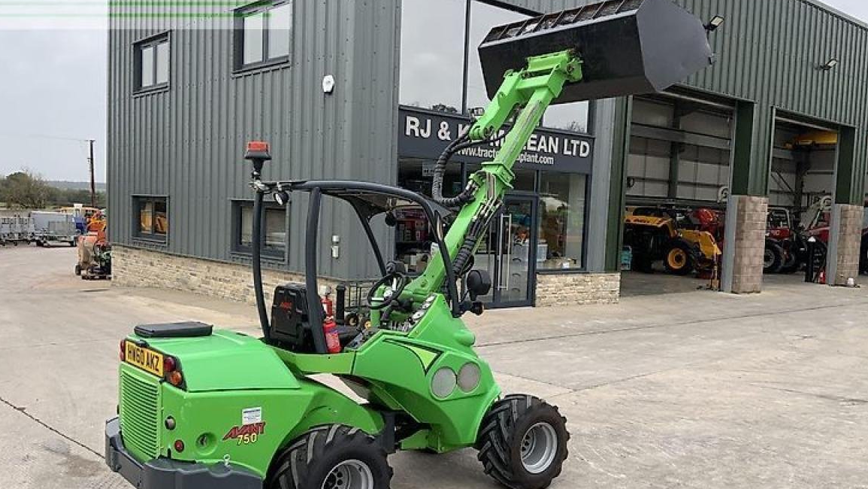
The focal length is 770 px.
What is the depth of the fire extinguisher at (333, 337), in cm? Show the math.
Endpoints: (327, 316), (335, 353)
Actual size ≈ 21.1 cm
Apparent size = √((335 − 327)² + (353 − 316)²) = 38 px
Distance = focal length × actual size / apparent size = 770 × 21.1 / 38 = 427.6 cm
